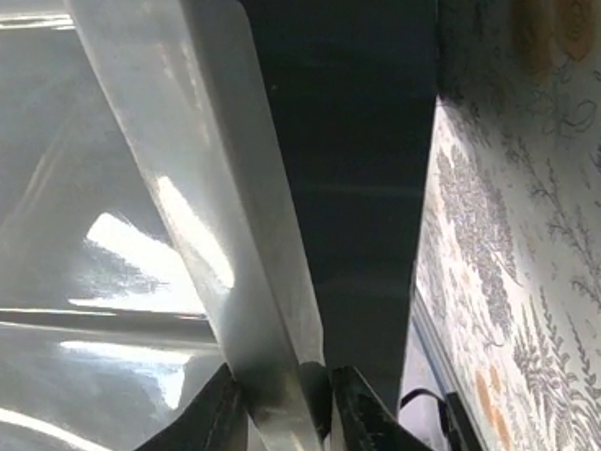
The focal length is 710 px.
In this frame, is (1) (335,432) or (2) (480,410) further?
(2) (480,410)

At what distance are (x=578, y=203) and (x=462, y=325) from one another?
0.282m

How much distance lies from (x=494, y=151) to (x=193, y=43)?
0.261 metres

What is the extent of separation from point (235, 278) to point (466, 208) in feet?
1.069

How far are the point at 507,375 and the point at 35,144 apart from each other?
338 millimetres

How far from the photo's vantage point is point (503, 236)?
13.90 inches

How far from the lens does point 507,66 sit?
0.960ft

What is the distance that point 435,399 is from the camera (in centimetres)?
69.0

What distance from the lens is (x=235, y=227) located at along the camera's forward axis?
0.372 ft

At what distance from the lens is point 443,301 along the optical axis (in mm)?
581

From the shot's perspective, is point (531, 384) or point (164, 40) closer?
point (164, 40)

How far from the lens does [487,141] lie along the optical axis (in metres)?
0.346

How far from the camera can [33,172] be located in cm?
13.7

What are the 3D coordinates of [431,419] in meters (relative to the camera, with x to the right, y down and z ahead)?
(0.133, 0.197, 0.703)

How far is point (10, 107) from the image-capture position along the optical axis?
0.419ft

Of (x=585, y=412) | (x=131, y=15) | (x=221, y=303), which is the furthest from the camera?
(x=585, y=412)

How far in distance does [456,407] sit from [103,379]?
47.0 cm

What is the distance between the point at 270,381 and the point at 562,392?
21.8cm

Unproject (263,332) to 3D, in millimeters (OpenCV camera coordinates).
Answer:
(-7, 19, 125)

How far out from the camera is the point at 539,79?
25.9 cm

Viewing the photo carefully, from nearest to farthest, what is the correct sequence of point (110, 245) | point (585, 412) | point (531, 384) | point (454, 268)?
point (110, 245) → point (585, 412) → point (531, 384) → point (454, 268)

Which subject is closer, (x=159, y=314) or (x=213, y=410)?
(x=213, y=410)

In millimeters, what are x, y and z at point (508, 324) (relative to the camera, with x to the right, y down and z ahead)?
(113, 54, 380)
